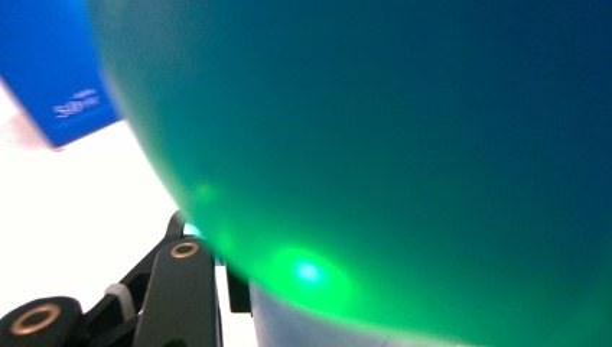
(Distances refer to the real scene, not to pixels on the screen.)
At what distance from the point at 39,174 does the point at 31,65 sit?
0.087m

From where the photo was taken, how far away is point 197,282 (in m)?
0.064

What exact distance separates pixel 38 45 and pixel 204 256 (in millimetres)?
279

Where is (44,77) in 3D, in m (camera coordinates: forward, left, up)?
(0.255, 0.214, 0.078)

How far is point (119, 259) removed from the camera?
204 millimetres

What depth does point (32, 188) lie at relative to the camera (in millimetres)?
251

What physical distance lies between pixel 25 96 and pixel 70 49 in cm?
5.1

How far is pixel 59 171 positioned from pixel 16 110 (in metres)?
0.138

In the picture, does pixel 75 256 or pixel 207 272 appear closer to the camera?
pixel 207 272

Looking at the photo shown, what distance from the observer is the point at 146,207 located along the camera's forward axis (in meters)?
0.235

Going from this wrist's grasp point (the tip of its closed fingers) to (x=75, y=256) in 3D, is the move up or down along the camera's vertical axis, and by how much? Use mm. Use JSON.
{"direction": "down", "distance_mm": 49}

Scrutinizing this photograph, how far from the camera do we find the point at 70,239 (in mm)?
216

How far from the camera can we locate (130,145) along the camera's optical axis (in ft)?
0.949

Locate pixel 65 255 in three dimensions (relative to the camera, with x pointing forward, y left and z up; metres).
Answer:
(0.207, 0.159, -0.055)

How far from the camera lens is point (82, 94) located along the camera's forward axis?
28.1 centimetres

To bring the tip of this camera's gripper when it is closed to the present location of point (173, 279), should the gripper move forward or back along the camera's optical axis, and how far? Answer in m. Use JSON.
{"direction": "back", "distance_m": 0.048}

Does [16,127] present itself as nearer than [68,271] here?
No

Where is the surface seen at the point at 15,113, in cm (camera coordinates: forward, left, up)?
(32.9, 30.7, 6.3)

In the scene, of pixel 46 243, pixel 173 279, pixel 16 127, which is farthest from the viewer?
pixel 16 127

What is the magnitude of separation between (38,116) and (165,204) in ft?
0.472

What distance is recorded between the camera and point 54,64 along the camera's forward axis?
256 millimetres

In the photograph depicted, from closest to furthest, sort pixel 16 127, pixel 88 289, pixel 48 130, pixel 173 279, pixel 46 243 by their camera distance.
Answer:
1. pixel 173 279
2. pixel 88 289
3. pixel 46 243
4. pixel 48 130
5. pixel 16 127

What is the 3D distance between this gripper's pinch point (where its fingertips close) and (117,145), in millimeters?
256

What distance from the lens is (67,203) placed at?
0.786ft

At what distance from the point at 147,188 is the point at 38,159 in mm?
118

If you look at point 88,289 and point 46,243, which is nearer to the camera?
point 88,289

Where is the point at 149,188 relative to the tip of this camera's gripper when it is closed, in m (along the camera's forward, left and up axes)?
(0.136, 0.133, -0.006)
